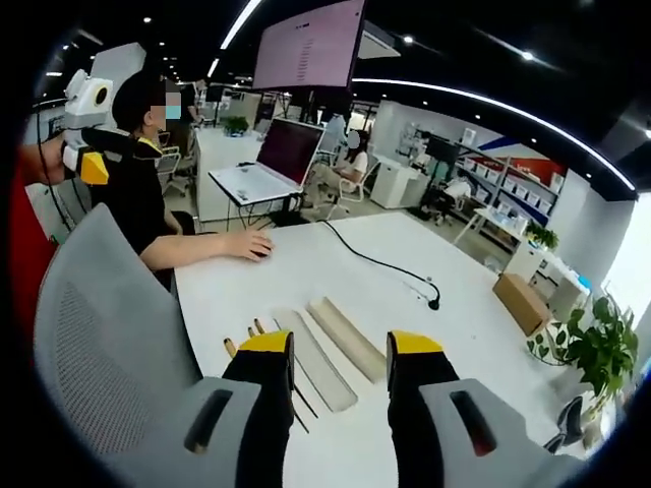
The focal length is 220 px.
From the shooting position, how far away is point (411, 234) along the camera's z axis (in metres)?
1.02

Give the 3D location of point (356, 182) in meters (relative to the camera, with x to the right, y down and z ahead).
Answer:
(0.226, -0.613, 2.357)

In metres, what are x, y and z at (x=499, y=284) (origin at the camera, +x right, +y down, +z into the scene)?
(0.694, 0.200, 0.704)

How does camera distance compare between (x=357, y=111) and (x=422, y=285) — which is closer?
(x=422, y=285)

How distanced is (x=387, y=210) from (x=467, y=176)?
2.86 metres

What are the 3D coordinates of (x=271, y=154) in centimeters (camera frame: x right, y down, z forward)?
(-28.5, -36.4, 86.2)

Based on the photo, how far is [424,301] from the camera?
1.928ft

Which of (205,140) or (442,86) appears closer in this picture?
(205,140)

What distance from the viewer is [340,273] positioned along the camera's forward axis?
0.62m

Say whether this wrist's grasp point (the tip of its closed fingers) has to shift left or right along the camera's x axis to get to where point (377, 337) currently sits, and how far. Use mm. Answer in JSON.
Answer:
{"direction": "right", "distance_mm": 82}

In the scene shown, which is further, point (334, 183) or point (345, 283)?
point (334, 183)

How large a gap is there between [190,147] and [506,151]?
7212 millimetres

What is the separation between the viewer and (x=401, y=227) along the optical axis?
1065 mm

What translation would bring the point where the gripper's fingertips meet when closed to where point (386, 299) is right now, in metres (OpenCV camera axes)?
(0.125, 0.115, 0.435)

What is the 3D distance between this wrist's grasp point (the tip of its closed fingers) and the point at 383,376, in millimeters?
302

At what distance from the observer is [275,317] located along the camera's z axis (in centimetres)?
42.4

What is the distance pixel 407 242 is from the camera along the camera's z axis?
0.92m

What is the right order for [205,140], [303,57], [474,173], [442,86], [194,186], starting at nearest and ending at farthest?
[303,57] < [205,140] < [194,186] < [442,86] < [474,173]

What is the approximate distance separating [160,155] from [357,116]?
583.8 centimetres

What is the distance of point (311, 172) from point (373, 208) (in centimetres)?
152.3

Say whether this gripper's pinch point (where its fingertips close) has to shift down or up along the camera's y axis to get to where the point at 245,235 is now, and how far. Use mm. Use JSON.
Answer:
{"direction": "up", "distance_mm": 60}

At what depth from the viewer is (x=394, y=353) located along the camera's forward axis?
0.08 m

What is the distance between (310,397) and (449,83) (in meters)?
5.11

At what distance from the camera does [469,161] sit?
4.67 meters

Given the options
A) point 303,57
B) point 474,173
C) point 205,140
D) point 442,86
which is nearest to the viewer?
point 303,57

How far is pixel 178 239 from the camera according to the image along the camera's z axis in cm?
45.5

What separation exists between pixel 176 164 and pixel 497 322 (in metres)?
3.26
